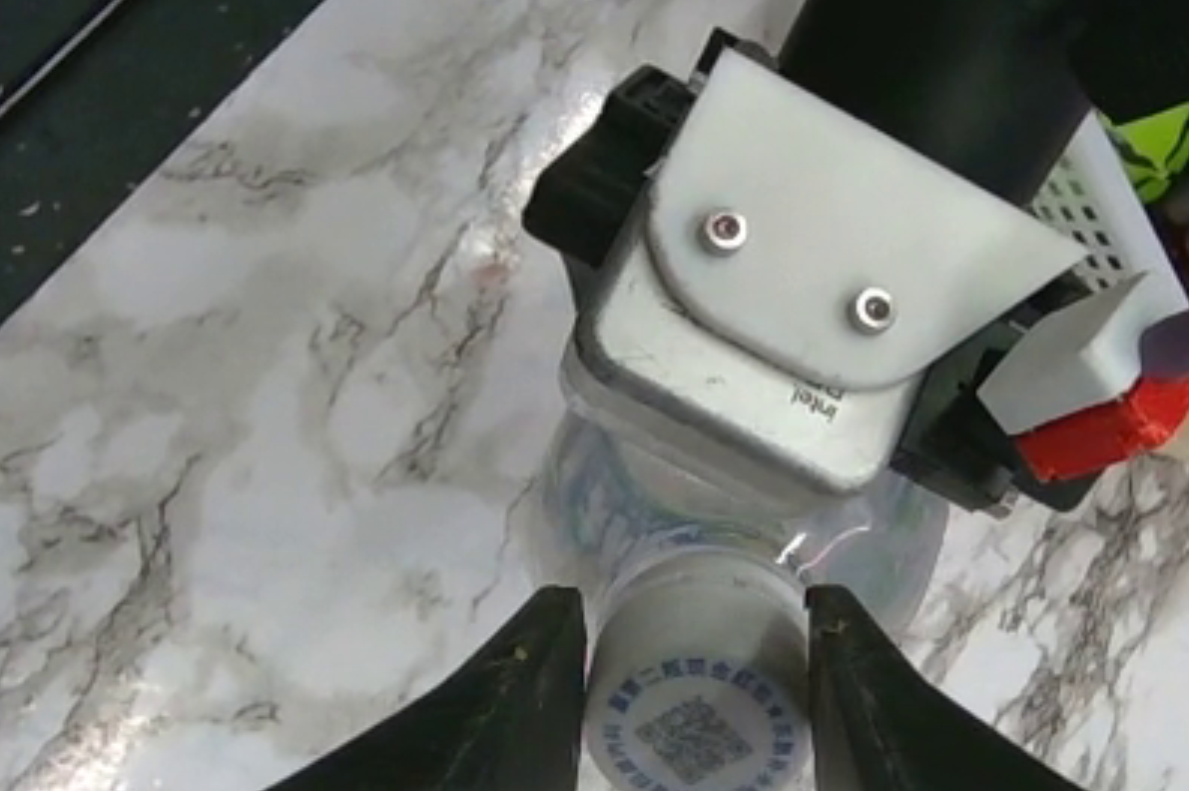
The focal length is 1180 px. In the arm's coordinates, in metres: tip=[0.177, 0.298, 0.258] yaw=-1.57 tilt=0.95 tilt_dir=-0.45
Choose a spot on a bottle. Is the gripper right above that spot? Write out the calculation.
Bottle: at (690, 573)
Where the gripper would land: (693, 617)
Gap right in the picture ≈ -0.004 m
Gap up in the picture ≈ 0.006 m
Picture right, in the arm's axes = (cos(yaw), sin(yaw)) = (cos(-1.57), sin(-1.57)) = (0.001, -1.000)
Picture up, in the arm's axes = (-sin(yaw), cos(yaw)) = (1.000, 0.001)
Move = gap right × picture right + gap up × picture up = -0.004 × (0.001, -1.000) + 0.006 × (1.000, 0.001) = (0.006, 0.004) m
Goal = tip + move = (0.177, 0.298) + (0.006, 0.004) = (0.183, 0.302) m
Distance to move = √(0.006² + 0.004²) = 0.007 m
Lined up (within 0.02 m)? 0.007 < 0.02, so yes
